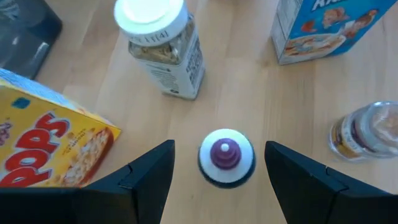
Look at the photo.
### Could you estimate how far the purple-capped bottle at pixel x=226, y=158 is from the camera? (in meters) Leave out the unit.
0.093

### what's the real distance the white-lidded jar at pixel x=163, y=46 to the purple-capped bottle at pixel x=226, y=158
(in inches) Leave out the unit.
3.4

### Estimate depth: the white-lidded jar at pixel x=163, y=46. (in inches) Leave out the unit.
5.3

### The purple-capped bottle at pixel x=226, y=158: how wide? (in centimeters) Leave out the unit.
2.9

